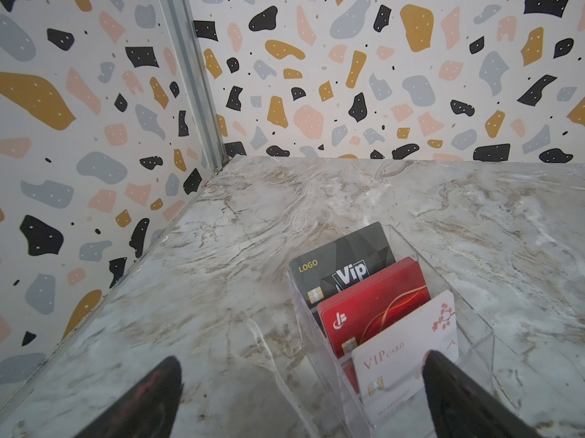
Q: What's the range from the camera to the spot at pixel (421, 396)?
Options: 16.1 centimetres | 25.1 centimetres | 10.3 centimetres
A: 16.1 centimetres
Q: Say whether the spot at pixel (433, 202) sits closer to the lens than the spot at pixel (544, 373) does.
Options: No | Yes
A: No
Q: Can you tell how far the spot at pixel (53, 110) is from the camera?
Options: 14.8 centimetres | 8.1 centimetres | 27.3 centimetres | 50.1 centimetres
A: 27.3 centimetres
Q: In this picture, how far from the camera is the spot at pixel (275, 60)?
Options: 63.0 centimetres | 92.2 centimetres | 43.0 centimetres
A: 43.0 centimetres
